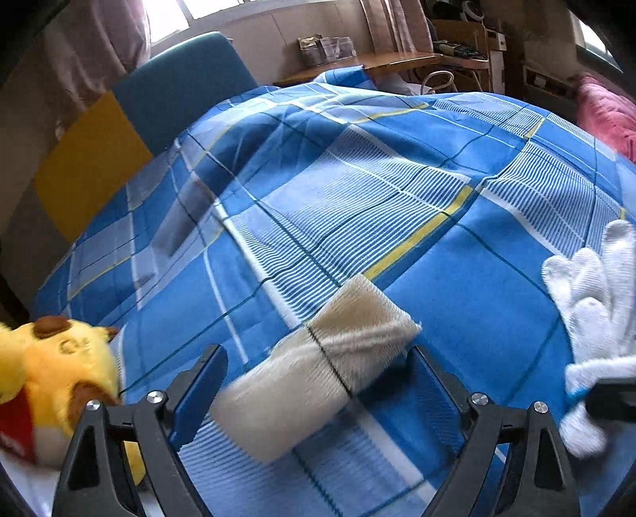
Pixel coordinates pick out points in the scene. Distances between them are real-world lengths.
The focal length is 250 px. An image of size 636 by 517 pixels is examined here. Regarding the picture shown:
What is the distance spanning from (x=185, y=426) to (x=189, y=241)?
26.5 centimetres

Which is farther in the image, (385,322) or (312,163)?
(312,163)

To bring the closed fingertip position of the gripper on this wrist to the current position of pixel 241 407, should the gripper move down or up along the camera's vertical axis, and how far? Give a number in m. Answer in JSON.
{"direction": "down", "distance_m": 0.022}

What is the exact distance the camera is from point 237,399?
0.095 meters

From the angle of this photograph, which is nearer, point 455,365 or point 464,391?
point 464,391

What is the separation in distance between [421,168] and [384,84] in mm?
655

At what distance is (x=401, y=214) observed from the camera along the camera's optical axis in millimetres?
170

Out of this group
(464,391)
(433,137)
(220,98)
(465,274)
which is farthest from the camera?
(220,98)

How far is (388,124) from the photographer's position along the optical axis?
0.767 ft

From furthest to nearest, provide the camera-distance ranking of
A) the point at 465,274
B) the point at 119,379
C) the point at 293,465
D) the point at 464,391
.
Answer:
the point at 119,379, the point at 465,274, the point at 293,465, the point at 464,391

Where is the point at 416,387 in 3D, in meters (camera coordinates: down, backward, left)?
(0.050, -0.097, -0.046)

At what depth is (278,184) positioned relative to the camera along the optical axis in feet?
0.805

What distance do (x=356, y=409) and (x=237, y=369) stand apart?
7.6cm

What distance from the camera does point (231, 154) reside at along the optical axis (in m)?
0.283

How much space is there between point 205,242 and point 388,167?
0.205m

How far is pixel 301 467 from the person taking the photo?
9.7cm

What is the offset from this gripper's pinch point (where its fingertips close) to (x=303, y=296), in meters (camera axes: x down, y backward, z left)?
(-0.023, -0.025, 0.008)

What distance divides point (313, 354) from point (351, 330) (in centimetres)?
2.1

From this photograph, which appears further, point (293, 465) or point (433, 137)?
point (433, 137)

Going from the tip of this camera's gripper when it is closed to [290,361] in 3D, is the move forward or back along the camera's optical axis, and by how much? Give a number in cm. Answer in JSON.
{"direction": "back", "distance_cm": 2.4}

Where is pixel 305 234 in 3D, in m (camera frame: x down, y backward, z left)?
(-0.034, -0.186, 0.008)

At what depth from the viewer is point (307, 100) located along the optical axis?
0.927 feet

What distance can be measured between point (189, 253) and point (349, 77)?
0.613 meters

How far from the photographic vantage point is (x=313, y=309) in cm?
14.8

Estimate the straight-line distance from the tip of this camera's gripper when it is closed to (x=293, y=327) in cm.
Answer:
2.0

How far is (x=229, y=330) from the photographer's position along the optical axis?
0.521 ft

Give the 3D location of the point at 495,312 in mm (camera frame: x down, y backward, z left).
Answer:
(20, -111, -103)
